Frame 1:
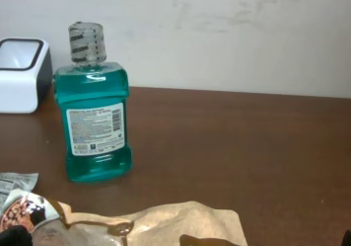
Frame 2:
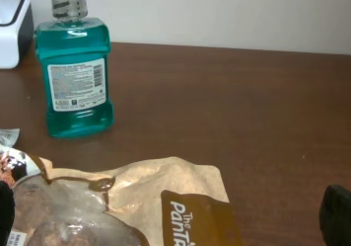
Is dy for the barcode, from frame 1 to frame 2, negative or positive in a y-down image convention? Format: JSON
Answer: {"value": "negative"}
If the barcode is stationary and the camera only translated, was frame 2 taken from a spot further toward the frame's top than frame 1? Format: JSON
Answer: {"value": "no"}
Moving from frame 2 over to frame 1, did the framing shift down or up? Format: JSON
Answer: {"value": "up"}
